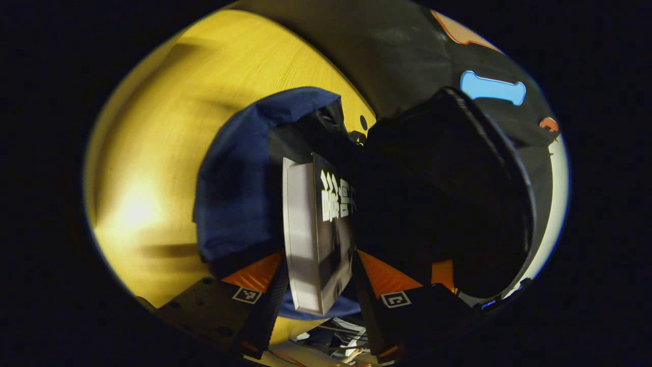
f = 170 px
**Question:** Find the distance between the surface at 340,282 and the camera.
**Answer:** 12.0 centimetres.

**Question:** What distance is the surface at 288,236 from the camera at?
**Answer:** 10.2 centimetres.

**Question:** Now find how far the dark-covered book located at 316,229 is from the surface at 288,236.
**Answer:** 2.1 centimetres.

